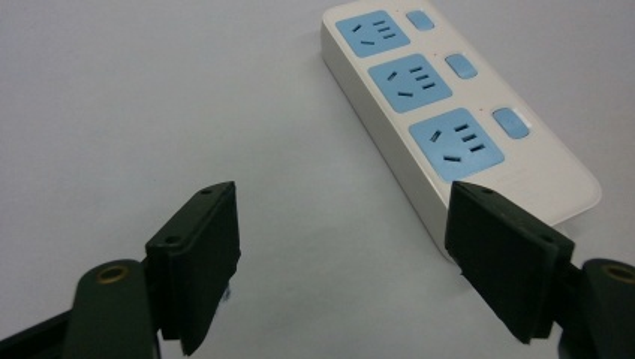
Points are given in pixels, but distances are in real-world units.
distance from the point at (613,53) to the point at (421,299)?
roughly 23.0 centimeters
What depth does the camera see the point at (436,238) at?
I'd estimate 15.4 centimeters.
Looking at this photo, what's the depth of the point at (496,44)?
Estimated at 22.9 centimeters.
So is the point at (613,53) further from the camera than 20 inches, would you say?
no
